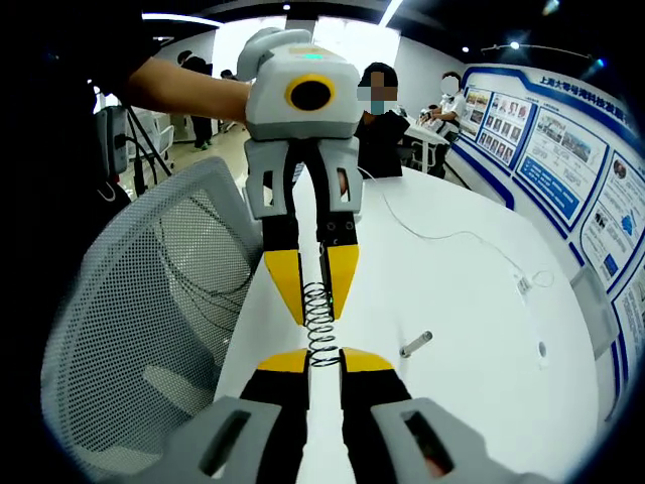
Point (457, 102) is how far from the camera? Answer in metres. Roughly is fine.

The depth is 1.66 metres.

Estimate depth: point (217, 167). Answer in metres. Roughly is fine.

Estimated at 0.24 metres.

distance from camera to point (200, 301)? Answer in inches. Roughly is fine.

About 9 inches.

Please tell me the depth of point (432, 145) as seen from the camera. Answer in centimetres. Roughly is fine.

Somewhere near 197 centimetres.

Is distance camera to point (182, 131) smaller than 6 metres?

Yep.

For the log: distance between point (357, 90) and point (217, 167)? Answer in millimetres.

About 215 millimetres apart.

